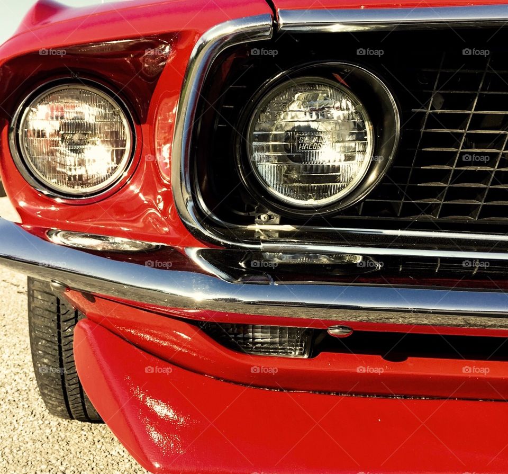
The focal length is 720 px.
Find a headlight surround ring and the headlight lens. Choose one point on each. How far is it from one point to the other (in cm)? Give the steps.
Headlight surround ring: at (373, 112), depth ≈ 80.5 cm
Headlight lens: at (310, 142), depth ≈ 80.9 cm
Difference in the image plane ≈ 7.9 cm
Depth difference = 80.9 - 80.5 = 0.4 cm
Straight-line distance = sqrt(difference in the image plane^2 + depth difference^2) = sqrt(7.9^2 + 0.4^2) = 7.9 cm
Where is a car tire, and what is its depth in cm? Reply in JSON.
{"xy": [56, 353], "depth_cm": 105.5}
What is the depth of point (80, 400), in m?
1.096
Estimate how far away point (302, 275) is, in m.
0.800
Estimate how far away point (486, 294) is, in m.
0.785
